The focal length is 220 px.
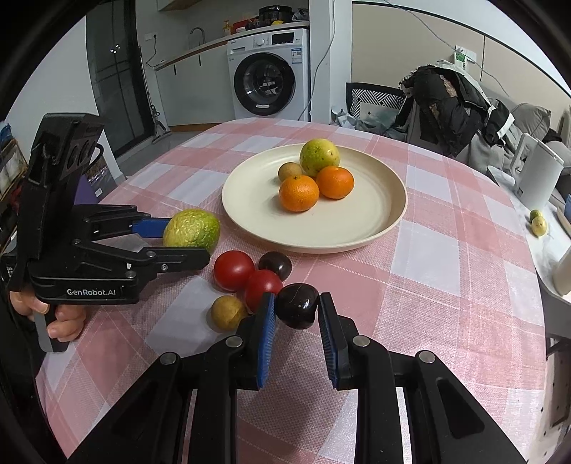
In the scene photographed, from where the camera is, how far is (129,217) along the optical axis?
0.158 m

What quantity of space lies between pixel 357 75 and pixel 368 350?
80.40 inches

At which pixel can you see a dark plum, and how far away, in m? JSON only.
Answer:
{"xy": [298, 309], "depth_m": 0.112}

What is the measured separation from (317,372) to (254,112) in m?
1.587

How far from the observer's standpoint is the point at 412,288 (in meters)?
0.166

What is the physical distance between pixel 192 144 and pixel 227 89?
146.2 centimetres

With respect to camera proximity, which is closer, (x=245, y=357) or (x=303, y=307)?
(x=245, y=357)

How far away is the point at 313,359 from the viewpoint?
131 mm

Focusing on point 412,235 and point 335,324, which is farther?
point 412,235

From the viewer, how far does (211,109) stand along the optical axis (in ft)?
5.131

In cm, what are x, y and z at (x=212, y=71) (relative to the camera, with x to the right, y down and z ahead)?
(-66.7, -142.8, 126.8)

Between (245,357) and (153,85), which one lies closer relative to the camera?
(245,357)

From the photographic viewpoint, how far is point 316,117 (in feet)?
4.176

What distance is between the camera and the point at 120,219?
15.1 centimetres

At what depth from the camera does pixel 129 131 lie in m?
1.510

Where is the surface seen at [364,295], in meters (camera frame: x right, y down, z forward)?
(0.056, 0.039, 0.164)

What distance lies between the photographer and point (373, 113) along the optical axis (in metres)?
1.532

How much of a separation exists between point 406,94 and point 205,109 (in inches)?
64.58
